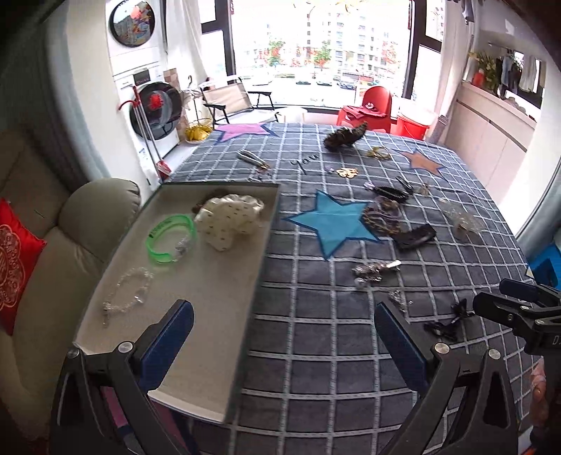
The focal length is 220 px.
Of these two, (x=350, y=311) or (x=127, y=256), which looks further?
(x=127, y=256)

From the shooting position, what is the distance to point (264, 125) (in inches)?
22.18

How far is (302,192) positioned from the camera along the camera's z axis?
339mm

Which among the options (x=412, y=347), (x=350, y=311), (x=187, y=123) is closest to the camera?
(x=412, y=347)

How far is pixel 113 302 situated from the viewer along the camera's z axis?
21.2 centimetres

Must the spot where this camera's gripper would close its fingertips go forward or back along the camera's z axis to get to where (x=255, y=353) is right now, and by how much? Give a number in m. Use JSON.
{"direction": "forward", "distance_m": 0.056}

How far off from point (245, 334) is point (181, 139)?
86.44 inches

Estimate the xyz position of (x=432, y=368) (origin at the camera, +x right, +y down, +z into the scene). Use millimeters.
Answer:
(52, 45, 52)

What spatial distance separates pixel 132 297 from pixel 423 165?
0.62m

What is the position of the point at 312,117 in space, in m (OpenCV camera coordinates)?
(0.286, -1.176, 1.828)

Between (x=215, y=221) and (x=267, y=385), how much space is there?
19.2cm

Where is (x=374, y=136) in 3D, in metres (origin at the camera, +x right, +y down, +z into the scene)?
(0.255, -0.288, 0.516)

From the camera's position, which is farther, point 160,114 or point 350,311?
point 160,114

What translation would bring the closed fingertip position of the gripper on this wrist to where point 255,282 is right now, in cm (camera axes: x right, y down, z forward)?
(-2.5, 0.5, 6.9)

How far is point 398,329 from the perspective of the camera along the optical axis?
0.08 metres

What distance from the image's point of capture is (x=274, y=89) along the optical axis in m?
1.77

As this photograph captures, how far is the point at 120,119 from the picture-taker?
76.2cm

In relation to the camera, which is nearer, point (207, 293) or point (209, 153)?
point (207, 293)

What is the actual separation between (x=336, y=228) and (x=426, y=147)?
482mm

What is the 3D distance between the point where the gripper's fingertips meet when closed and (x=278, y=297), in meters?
0.10

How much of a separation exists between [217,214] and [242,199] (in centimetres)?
5.4

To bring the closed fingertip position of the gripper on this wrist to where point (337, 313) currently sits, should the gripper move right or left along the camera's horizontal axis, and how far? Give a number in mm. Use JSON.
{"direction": "right", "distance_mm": 58}

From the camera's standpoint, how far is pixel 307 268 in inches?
9.81

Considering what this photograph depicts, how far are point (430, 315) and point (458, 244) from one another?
0.497 feet

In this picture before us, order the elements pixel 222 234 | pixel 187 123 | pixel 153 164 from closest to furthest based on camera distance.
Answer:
pixel 222 234
pixel 153 164
pixel 187 123

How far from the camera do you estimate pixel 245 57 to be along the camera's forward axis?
152.1 centimetres

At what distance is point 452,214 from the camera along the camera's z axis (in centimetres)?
29.3
